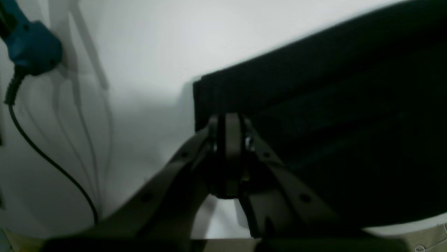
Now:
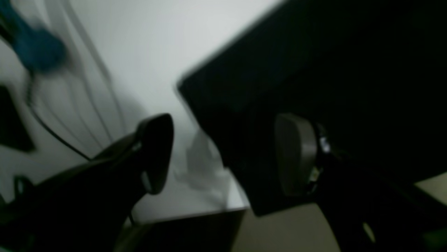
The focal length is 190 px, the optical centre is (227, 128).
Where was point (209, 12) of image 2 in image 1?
[230, 44]
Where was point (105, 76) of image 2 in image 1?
[101, 84]
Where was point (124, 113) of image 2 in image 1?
[114, 126]
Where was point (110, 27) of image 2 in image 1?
[118, 36]
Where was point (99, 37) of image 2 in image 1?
[102, 43]
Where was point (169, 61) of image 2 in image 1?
[177, 83]
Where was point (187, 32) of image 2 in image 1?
[203, 58]
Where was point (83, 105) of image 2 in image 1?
[68, 109]
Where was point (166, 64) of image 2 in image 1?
[173, 84]
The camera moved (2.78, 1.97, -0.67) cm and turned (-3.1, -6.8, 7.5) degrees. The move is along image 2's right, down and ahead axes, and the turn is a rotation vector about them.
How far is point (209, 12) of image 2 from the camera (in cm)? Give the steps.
Match in image 1: (230, 44)
Lens distortion: small
Corrected for the turn = (230, 44) rotated by (3.1, 6.8, -7.5) degrees = (241, 30)
Shift in x = 241 - 209 = 32 px
Pixels from centre = 241 - 227 = 14 px
Depth = (focal length * move right - pixels from centre * move ahead) / shift = (190 * 2.78 - 14 * (-0.67)) / 32 = (528.2 - (-9.38)) / 32 = 537.58 / 32 = 16.8 cm
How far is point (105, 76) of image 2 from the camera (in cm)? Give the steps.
Match in image 1: (101, 84)
Lens distortion: small
Corrected for the turn = (101, 84) rotated by (3.1, 6.8, -7.5) degrees = (125, 91)
Shift in x = 125 - 105 = 20 px
Pixels from centre = 125 - 227 = -102 px
Depth = (focal length * move right - pixels from centre * move ahead) / shift = (190 * 2.78 - (-102) * (-0.67)) / 20 = (528.2 - 68.34) / 20 = 459.86 / 20 = 23.0 cm
